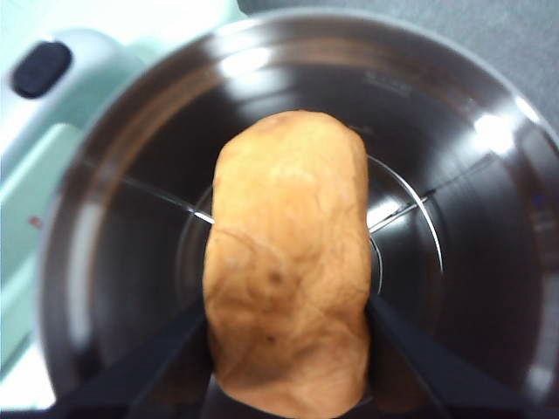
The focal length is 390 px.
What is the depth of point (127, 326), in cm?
13.3
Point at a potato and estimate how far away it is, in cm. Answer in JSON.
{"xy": [288, 261], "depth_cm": 9.4}
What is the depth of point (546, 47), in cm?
26.9
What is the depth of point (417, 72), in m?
0.12
